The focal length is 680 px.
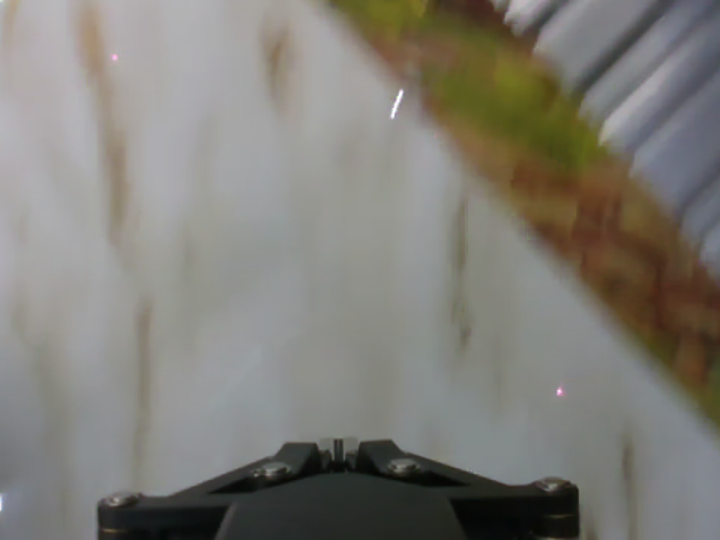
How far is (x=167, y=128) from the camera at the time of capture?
353 mm

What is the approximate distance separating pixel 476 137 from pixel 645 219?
0.326 feet

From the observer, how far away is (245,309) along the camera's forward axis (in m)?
0.35

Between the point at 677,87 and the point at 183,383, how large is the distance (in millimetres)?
304

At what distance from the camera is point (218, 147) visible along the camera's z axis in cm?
35.4

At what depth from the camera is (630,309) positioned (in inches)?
14.14

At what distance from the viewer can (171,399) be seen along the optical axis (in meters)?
0.35

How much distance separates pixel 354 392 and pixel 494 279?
0.09 meters

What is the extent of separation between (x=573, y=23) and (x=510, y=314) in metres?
0.16

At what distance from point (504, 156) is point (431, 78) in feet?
0.19

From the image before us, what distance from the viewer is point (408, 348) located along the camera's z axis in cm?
35.4

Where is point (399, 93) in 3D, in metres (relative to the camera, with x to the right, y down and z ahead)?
(0.021, -0.093, 0.358)

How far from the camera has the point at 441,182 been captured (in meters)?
0.36

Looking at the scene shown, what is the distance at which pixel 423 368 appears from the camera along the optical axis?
354 mm

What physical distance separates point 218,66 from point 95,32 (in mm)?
66

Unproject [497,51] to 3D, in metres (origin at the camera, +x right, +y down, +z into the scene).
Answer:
(0.073, -0.116, 0.361)

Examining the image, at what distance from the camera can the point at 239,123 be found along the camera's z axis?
13.97 inches

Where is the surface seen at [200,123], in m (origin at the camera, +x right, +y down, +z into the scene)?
(-0.084, -0.077, 0.354)
